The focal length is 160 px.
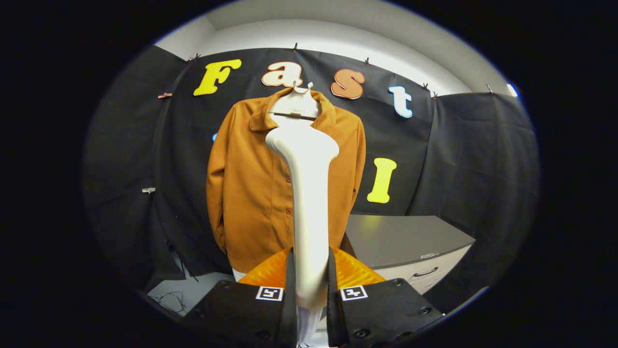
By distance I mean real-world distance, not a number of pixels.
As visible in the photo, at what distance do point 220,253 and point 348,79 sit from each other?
1.500 meters

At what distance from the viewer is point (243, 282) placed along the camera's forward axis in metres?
0.073

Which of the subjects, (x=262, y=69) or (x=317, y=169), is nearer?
(x=317, y=169)

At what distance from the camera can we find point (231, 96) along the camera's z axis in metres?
0.654

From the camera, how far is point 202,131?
2.150 ft

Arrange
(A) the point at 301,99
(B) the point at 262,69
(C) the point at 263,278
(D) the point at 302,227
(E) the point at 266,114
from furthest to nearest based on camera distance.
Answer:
(B) the point at 262,69 > (A) the point at 301,99 > (E) the point at 266,114 > (D) the point at 302,227 > (C) the point at 263,278

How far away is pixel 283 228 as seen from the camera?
0.410m

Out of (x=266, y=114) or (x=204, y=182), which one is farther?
(x=204, y=182)

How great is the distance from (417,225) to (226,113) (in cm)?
105.2

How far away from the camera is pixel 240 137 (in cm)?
36.6

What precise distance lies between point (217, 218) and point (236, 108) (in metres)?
0.364

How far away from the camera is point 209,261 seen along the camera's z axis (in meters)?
0.823

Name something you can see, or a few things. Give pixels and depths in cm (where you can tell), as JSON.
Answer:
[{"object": "garment steamer", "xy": [309, 203], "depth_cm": 12.5}, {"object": "shirt", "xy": [251, 193], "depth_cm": 38.6}, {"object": "hanger", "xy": [295, 104]}]

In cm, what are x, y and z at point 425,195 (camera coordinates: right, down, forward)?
(80.6, 12.2, 92.4)

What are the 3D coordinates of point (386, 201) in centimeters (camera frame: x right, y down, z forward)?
(48.3, 15.8, 94.8)

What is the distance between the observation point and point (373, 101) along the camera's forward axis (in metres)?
0.786

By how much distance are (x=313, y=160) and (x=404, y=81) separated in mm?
1224

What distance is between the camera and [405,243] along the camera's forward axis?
35.9 centimetres
